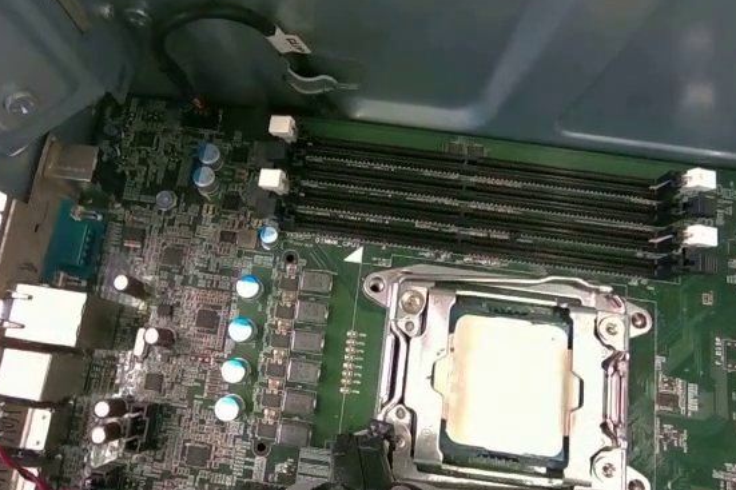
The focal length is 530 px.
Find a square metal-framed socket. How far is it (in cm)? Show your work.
Position in the image: (506, 383)
Opposite edges: (381, 377), (627, 398)
Apparent span = √((627 - 381)² + (398 - 377)²) = 247 px
True span ≈ 8.4 cm
Depth = focal length × true span / apparent span = 530 × 8.4 / 247 = 18.0 cm
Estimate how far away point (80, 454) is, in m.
0.181
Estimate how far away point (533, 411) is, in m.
0.175
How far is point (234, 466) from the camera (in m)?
0.180
